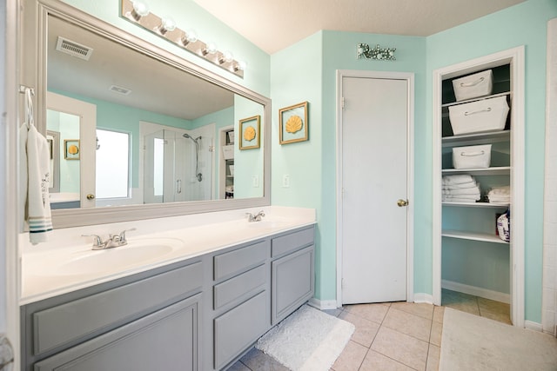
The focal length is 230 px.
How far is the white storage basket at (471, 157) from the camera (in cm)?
197.7
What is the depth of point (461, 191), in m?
2.076
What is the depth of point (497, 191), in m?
1.925
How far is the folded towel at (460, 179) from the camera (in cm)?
210.4
